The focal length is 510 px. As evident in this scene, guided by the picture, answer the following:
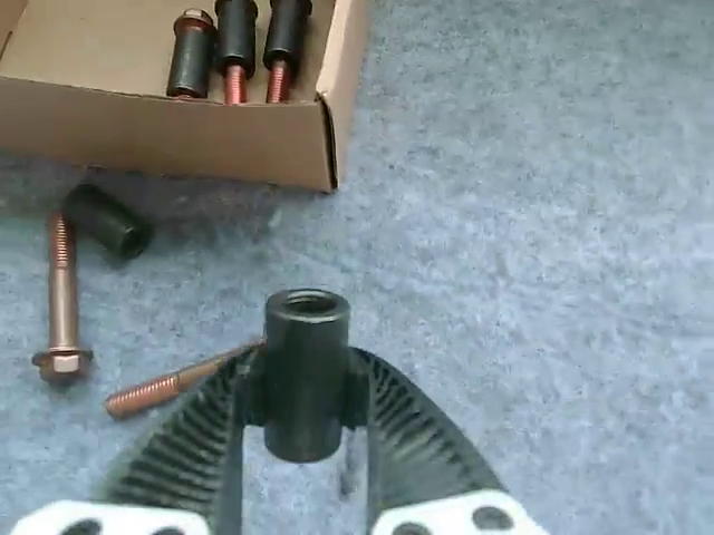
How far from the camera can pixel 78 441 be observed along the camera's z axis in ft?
0.633

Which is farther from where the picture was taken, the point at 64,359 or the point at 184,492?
the point at 64,359

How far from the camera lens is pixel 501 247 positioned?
8.49 inches

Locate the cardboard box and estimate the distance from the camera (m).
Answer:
[169, 138], 0.194 m

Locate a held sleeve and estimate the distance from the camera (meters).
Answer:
(304, 336), 0.109 meters

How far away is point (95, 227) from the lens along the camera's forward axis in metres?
0.208

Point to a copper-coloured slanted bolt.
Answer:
(169, 386)

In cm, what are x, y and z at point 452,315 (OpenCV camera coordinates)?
(4.2, 2.3, 20.7)

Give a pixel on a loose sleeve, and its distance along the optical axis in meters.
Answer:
(106,221), 0.206 meters

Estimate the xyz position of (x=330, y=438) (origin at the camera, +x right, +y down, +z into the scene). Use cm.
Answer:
(-0.4, 4.2, 11.8)

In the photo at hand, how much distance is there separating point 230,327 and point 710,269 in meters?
0.199

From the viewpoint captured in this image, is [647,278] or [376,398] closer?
[376,398]

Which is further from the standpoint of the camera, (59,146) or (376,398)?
(59,146)

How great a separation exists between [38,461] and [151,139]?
0.129m

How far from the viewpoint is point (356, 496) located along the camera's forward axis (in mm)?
185

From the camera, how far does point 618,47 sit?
0.249 meters

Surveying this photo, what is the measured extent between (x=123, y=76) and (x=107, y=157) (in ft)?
0.175

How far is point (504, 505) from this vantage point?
77mm

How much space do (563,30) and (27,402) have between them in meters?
0.292

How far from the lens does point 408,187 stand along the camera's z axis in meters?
0.226

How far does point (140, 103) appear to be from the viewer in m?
0.173
